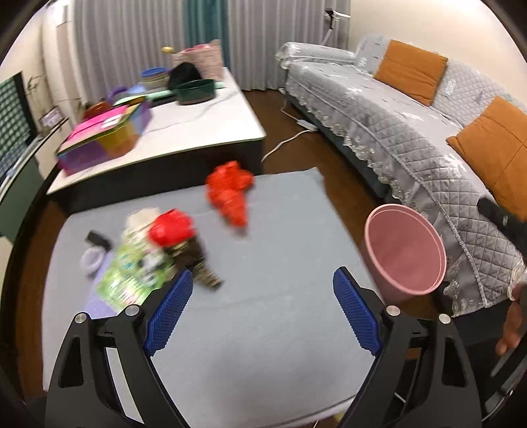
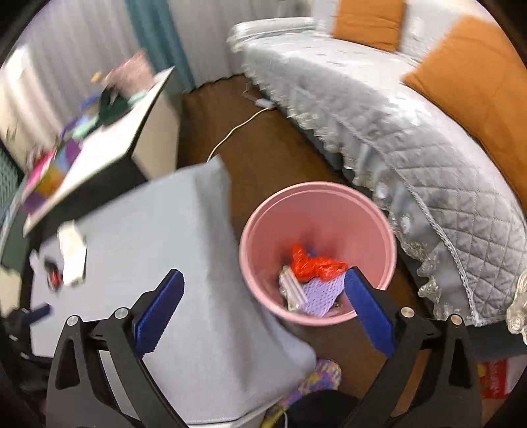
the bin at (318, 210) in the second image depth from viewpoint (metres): 0.40
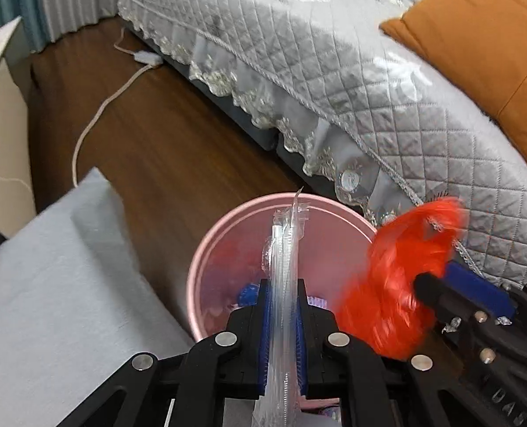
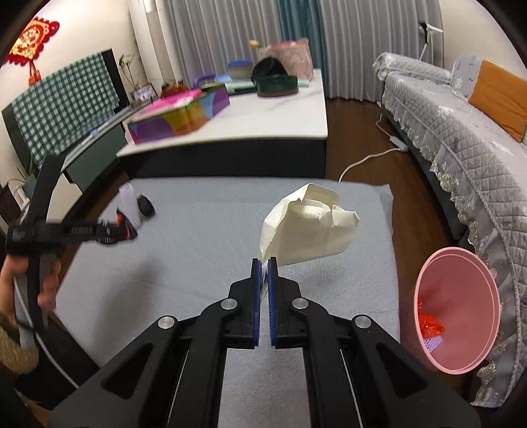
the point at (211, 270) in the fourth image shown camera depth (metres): 0.29
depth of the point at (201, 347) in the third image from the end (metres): 0.21
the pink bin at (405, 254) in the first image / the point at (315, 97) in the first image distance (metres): 1.04
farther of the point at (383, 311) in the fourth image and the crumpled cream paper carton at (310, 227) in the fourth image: point at (383, 311) in the fourth image
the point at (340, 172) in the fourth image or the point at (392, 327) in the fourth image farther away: point at (340, 172) in the fourth image
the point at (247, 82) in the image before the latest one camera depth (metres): 0.53
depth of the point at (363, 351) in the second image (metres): 0.39
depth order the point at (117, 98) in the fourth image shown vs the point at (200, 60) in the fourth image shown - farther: point at (200, 60) in the fourth image shown
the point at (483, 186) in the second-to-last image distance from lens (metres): 0.26
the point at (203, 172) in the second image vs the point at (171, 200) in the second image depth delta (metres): 0.06
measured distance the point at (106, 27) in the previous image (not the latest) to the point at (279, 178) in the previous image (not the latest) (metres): 1.64
